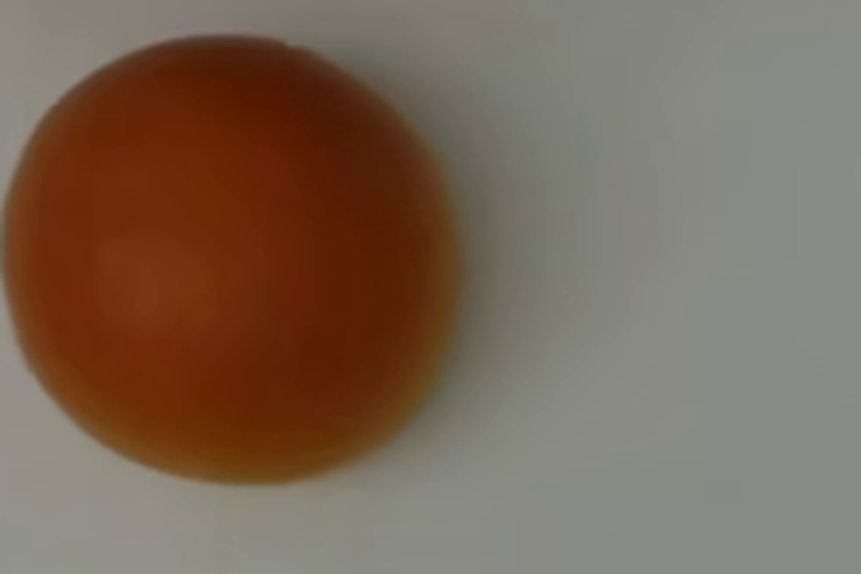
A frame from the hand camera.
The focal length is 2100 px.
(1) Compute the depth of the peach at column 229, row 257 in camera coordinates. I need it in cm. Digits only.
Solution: 29.3
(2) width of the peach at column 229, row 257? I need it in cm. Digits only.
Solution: 6.6
